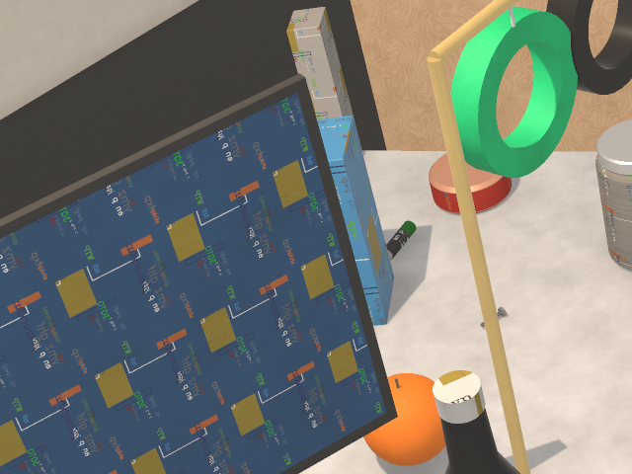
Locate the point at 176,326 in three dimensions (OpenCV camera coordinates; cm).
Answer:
(-10.0, 6.4, 109.2)

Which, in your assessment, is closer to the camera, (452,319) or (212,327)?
(212,327)

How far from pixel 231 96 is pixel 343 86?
7.267 ft

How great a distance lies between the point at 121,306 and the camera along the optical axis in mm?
1062

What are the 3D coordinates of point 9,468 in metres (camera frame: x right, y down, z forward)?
(-0.216, 0.163, 1.074)

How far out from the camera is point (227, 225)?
107.6cm

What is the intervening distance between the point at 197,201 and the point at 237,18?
10.585 ft

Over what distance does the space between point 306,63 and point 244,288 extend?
1.889 ft

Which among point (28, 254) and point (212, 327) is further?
point (212, 327)

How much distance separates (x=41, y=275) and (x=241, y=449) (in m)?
0.24

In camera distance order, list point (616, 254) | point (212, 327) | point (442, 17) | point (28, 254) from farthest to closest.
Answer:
point (442, 17) > point (616, 254) > point (212, 327) > point (28, 254)

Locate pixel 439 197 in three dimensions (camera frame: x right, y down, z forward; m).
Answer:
(0.130, -0.042, 1.599)

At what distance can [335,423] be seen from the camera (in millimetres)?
1208

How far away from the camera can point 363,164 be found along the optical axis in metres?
1.45

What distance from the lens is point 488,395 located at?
53.88 inches

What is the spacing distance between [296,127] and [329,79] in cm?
58.3

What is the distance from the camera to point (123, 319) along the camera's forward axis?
3.501ft

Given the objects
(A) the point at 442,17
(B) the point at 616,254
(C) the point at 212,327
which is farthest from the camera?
(A) the point at 442,17

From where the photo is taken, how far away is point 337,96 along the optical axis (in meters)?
1.66

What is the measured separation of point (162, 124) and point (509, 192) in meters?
2.33

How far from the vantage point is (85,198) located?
1011 mm

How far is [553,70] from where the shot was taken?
106.5 cm
